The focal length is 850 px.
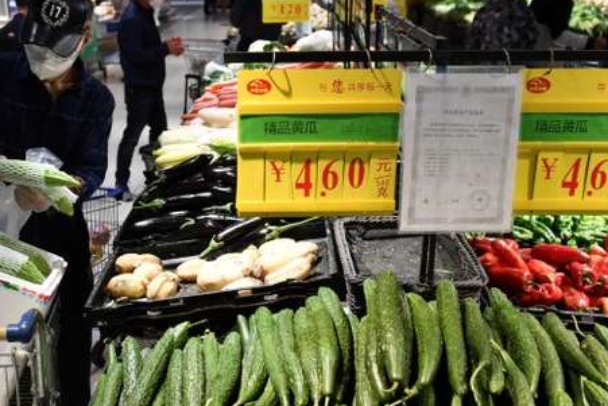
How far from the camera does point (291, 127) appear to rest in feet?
7.42

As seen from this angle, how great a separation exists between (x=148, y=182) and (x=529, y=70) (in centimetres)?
230

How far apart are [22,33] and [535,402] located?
2274 millimetres

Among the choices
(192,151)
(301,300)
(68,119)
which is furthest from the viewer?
(192,151)

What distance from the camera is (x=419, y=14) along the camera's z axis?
14.1 m

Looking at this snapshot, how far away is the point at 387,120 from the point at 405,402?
2.41 ft

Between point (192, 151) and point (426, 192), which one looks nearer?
point (426, 192)

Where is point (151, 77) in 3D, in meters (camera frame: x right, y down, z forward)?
(-1.47, -1.21, 8.16)

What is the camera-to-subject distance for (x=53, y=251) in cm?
340

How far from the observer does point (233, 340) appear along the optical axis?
7.74ft

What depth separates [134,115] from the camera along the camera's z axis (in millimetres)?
8129

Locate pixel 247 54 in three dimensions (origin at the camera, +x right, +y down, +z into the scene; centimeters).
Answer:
(-15, -40, 229)

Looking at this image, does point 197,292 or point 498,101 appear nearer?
point 498,101

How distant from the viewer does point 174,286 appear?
9.68 ft

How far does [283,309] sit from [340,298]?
287mm

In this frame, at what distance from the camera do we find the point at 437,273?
9.27 ft

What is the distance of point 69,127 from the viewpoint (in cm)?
336

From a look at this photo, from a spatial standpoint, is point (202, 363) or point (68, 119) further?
point (68, 119)

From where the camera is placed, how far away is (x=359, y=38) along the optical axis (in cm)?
488

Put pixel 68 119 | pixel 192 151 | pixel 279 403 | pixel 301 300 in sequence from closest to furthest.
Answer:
pixel 279 403, pixel 301 300, pixel 68 119, pixel 192 151

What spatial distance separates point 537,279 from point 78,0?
1.97m

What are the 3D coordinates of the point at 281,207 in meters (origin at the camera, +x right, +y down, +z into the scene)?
(-0.06, 0.01, 2.33)

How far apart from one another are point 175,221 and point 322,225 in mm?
636
